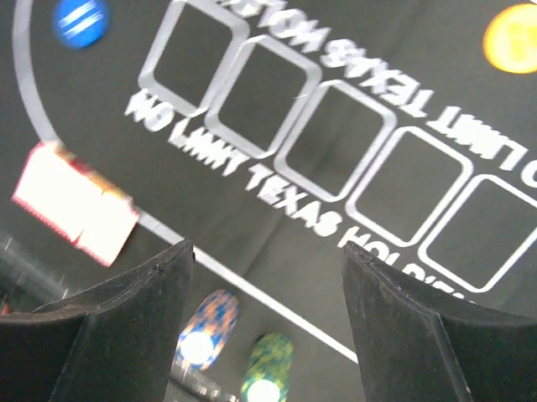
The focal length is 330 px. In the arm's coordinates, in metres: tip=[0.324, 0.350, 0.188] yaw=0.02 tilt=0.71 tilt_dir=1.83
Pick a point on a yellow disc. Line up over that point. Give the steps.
Yellow disc: pixel (509, 42)
Going straight down, the gripper lands at: (304, 194)
Gap right in the picture ≈ 0.162 m
Gap up in the picture ≈ 0.128 m
Picture right, in the arm's axes = (cos(yaw), sin(yaw)) = (cos(0.02), sin(0.02)) = (1.000, 0.020)
Picture up, in the arm's axes = (-sin(yaw), cos(yaw)) = (-0.020, 1.000)
Move = gap right · picture right + gap up · picture up = 0.162 · (1.000, 0.020) + 0.128 · (-0.020, 1.000) = (0.159, 0.131) m
Goal = tip + move = (0.324, 0.350) + (0.159, 0.131) = (0.483, 0.481) m
Distance to move = √(0.159² + 0.131²) = 0.206 m
Lined up before moving (within 0.02 m)? 0.206 ≥ 0.02, so no
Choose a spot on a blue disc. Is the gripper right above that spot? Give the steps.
Blue disc: pixel (80, 20)
Going straight down, the gripper lands at: (304, 194)
Gap right in the picture ≈ -0.224 m
Gap up in the picture ≈ 0.169 m
Picture right, in the arm's axes = (cos(yaw), sin(yaw)) = (cos(0.02), sin(0.02)) = (1.000, 0.020)
Picture up, in the arm's axes = (-sin(yaw), cos(yaw)) = (-0.020, 1.000)
Move = gap right · picture right + gap up · picture up = -0.224 · (1.000, 0.020) + 0.169 · (-0.020, 1.000) = (-0.227, 0.165) m
Goal = tip + move = (0.324, 0.350) + (-0.227, 0.165) = (0.097, 0.515) m
Distance to move = √((-0.227)² + 0.165²) = 0.281 m
Lined up (within 0.02 m)? 0.281 ≥ 0.02, so no
